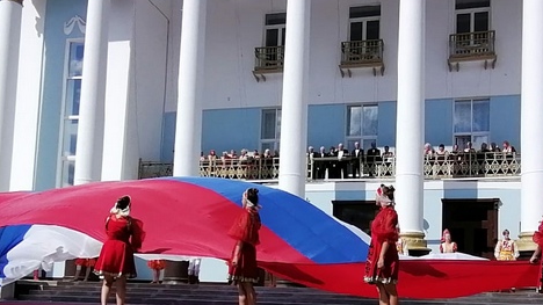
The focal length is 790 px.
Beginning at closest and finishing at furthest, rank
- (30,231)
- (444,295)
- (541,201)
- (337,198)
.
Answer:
(444,295) < (30,231) < (541,201) < (337,198)

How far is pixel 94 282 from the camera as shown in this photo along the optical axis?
1948 cm

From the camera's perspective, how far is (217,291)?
17098 mm

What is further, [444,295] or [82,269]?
[82,269]

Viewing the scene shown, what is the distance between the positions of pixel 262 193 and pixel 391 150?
10.5 metres

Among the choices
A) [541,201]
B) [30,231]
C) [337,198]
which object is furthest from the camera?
[337,198]

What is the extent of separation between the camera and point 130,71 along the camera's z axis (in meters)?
26.6

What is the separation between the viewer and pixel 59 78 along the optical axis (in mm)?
27577

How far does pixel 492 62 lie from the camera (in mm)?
25223

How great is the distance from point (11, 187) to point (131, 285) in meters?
10.6

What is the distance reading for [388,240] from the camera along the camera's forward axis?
9.82 m

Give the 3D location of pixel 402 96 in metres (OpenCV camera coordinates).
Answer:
(3.60, -1.54, 21.66)

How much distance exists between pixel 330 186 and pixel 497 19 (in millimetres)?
7884

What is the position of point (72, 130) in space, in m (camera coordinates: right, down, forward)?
(-6.76, -0.76, 27.24)

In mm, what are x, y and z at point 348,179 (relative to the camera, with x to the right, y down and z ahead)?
(2366, 814, 24149)

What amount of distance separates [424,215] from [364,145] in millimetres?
4384

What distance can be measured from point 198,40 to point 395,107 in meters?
6.86

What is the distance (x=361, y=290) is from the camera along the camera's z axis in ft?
38.0

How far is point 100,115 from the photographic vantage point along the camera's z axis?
83.3 ft

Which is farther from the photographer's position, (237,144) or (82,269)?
(237,144)

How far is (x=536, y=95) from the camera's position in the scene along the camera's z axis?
20201 mm

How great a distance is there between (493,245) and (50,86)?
15.6 m

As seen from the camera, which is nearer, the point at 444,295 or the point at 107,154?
the point at 444,295
